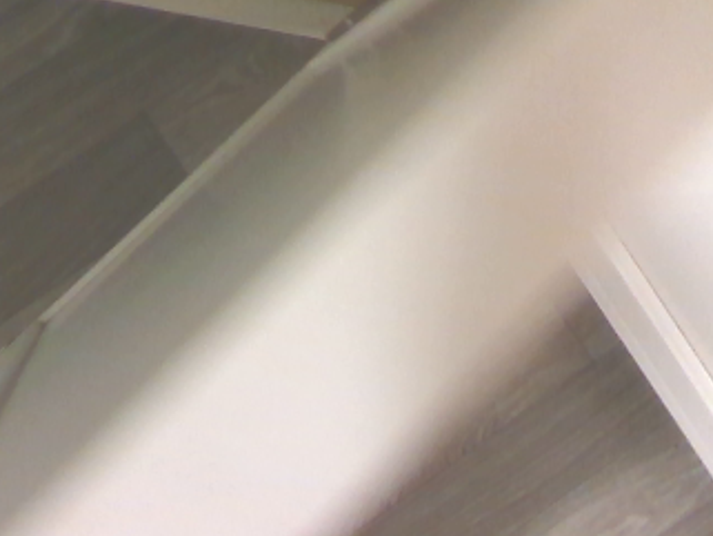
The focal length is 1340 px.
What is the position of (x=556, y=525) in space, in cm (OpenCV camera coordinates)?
(13.5, 17.6, 94.9)

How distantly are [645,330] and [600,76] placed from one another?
0.720 m

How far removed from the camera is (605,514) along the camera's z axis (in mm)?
956

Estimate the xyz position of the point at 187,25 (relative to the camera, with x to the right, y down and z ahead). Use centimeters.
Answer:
(-11.2, -16.2, 89.0)

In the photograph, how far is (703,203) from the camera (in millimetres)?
668

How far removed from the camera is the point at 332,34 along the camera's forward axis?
2.640 ft

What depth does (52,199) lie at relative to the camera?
0.877 meters

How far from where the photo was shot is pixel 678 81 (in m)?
0.127

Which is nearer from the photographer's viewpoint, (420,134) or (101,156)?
(420,134)

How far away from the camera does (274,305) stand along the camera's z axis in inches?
4.74

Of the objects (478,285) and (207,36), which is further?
(207,36)

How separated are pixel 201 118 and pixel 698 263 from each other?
0.342 meters

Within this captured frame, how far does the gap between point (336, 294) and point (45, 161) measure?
784mm

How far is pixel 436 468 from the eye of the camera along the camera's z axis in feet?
3.059

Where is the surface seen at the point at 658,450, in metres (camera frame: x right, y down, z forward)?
(0.206, 0.125, 0.961)

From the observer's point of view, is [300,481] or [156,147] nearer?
[300,481]

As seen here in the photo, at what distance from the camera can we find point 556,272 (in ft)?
0.412

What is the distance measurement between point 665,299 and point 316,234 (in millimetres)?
700

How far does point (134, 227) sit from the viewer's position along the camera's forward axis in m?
0.889

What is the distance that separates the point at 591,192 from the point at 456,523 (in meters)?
0.832
